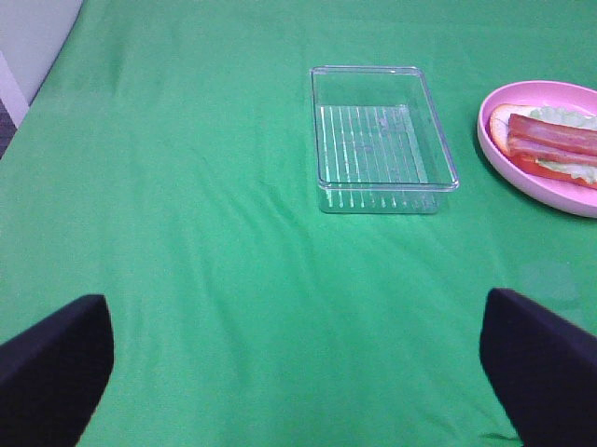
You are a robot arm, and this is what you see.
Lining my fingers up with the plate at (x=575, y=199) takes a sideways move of 0.277 m right.
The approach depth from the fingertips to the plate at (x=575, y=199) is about 0.321 m.
